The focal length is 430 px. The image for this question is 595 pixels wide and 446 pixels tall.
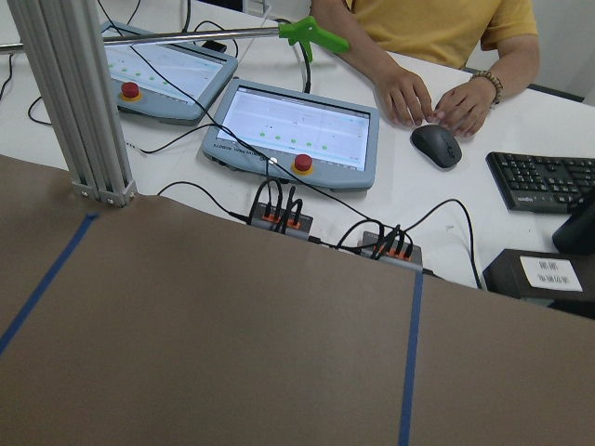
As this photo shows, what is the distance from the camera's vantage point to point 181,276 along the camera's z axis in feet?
1.59

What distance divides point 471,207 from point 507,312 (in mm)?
287

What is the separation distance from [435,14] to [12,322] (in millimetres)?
1058

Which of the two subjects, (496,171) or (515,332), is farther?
(496,171)

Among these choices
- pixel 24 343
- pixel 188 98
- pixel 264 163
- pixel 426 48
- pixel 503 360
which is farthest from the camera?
pixel 426 48

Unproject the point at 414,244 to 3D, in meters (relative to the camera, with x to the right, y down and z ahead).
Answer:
(0.186, 0.038, 0.694)

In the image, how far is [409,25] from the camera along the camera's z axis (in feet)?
3.43

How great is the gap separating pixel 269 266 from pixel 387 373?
176 millimetres

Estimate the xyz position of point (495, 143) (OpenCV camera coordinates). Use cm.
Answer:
(40.8, -16.2, 89.0)

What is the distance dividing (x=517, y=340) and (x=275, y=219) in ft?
1.14

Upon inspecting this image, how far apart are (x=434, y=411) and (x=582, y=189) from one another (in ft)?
1.96

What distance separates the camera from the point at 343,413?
421mm

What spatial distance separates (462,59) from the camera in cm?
112.3

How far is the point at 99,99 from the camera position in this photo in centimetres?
40.5

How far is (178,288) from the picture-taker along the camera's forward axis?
1.561 ft

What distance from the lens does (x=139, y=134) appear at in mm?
754

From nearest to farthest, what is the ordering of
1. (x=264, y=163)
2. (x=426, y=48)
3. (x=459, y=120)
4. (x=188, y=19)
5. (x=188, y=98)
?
(x=264, y=163) < (x=188, y=98) < (x=459, y=120) < (x=188, y=19) < (x=426, y=48)

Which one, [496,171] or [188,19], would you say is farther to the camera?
[188,19]

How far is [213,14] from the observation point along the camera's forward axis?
1.03 meters

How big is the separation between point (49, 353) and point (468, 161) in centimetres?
75.4

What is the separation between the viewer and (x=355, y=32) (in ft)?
3.15

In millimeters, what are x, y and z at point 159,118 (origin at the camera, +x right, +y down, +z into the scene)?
(-247, -183, 764)

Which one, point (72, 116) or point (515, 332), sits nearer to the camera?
point (72, 116)
